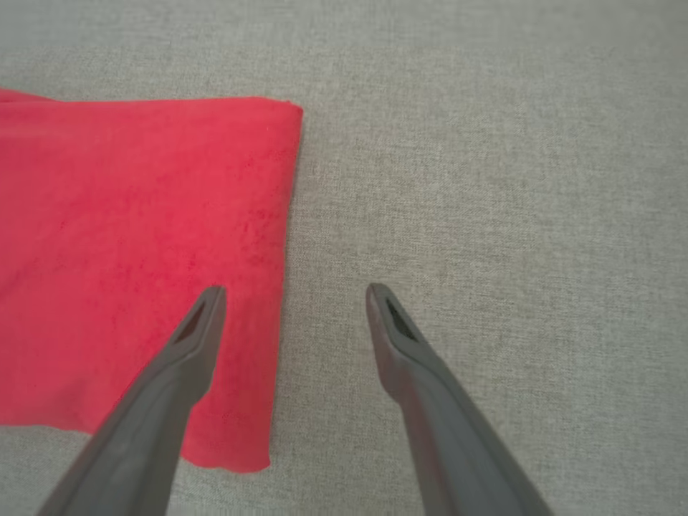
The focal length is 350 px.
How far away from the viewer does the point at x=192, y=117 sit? Depth: 16.8 cm.
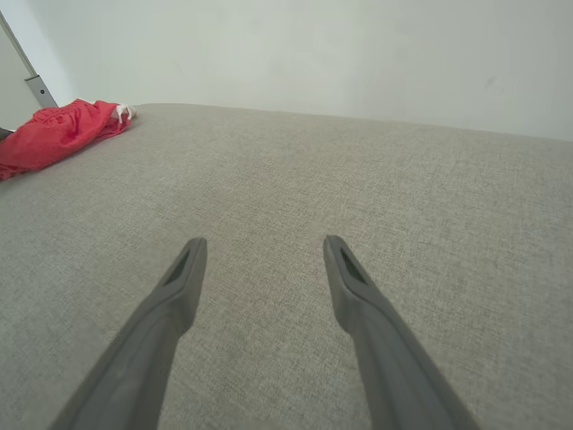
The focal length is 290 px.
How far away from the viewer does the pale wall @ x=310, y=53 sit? Depth: 47.8 cm.
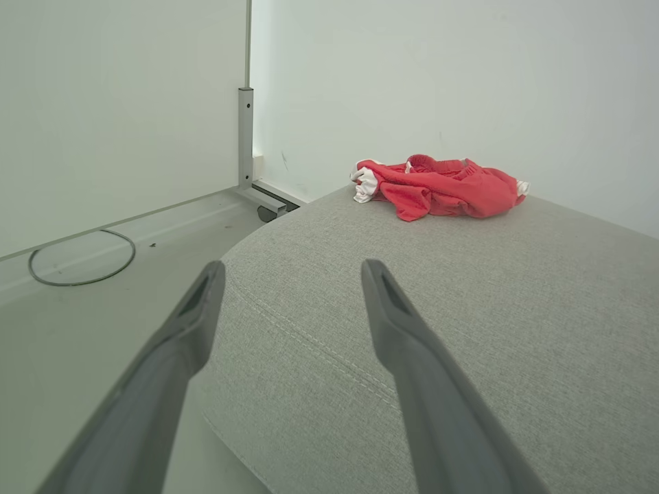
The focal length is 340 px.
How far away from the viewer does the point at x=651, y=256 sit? Depth: 40.6 cm.
